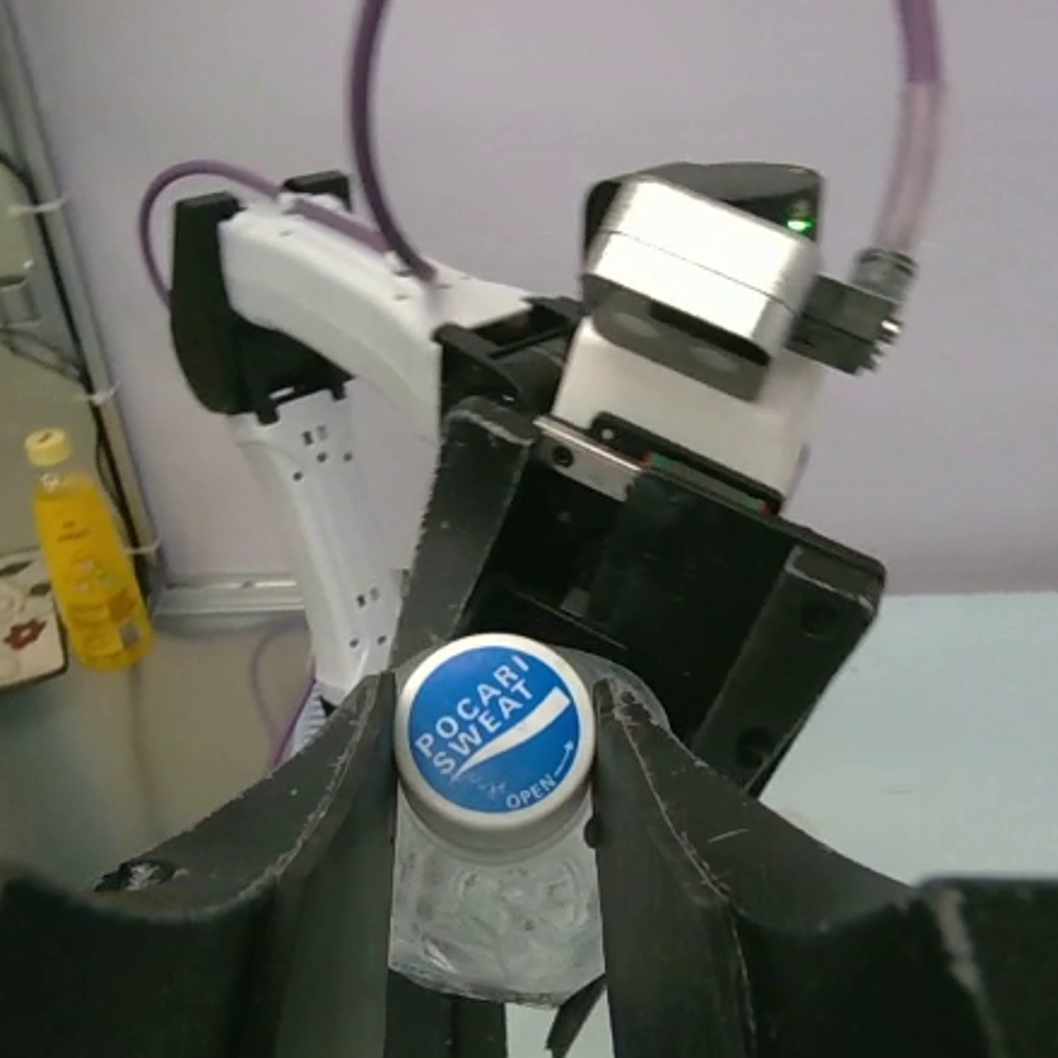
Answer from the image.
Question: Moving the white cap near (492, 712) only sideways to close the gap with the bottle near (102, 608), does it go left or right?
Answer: Left.

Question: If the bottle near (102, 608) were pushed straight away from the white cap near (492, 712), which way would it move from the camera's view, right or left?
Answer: Left.

